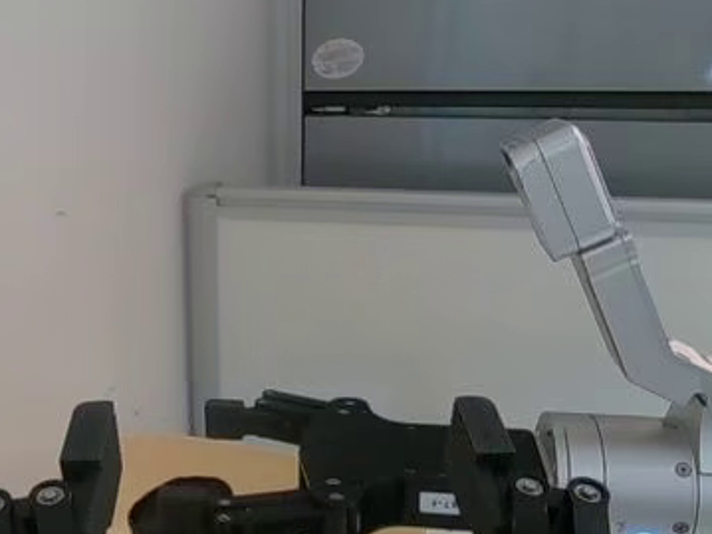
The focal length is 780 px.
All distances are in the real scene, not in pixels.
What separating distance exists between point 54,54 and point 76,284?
177mm

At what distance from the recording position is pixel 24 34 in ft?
1.727

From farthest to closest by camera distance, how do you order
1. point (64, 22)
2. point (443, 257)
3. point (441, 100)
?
point (441, 100) > point (443, 257) > point (64, 22)

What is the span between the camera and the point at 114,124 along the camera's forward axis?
65.5 cm

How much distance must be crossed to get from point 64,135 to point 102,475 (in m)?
0.479

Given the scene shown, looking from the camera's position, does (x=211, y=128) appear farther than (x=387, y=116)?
No

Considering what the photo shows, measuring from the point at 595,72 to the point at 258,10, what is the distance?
1.448ft

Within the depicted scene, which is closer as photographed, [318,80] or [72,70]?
[72,70]

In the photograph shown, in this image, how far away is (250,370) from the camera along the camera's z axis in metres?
0.834

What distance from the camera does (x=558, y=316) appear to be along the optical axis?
2.537ft

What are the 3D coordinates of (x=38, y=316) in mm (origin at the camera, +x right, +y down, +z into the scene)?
(-239, 37, 568)

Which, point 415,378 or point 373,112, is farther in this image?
point 373,112

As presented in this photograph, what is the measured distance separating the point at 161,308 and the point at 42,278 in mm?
217

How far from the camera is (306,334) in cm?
81.6

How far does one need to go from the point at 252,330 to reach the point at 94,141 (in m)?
0.281

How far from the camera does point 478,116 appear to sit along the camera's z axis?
3.543 ft

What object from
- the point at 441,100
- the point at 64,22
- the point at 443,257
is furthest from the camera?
the point at 441,100

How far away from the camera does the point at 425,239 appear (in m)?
0.778

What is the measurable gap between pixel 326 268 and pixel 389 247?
0.068 m

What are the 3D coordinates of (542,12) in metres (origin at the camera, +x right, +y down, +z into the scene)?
(0.235, -0.321, 1.052)

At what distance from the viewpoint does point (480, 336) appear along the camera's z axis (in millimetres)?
789

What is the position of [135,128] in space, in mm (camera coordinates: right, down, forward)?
(-195, -123, 690)

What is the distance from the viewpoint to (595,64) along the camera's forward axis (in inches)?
41.89
